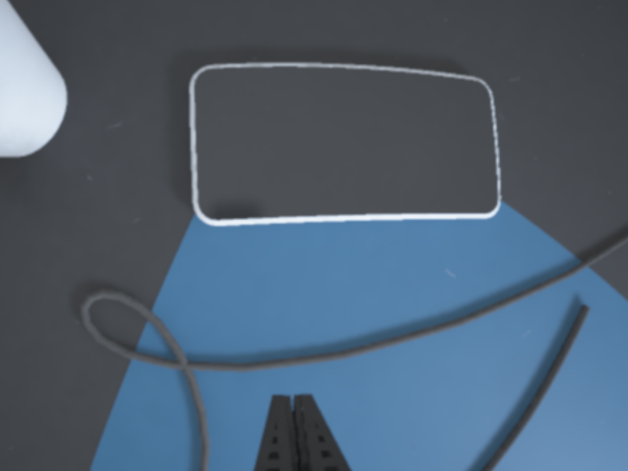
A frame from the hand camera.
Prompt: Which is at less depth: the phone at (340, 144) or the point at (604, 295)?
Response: the phone at (340, 144)

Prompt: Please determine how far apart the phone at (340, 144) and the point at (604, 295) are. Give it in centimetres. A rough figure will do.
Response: 21 cm

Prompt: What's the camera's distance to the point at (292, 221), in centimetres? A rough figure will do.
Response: 19 cm

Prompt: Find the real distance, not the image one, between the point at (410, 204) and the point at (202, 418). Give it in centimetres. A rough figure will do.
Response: 15 cm

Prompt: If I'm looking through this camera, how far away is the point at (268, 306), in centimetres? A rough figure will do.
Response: 20 cm

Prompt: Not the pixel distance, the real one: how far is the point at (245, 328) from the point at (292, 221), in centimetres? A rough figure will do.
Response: 6 cm

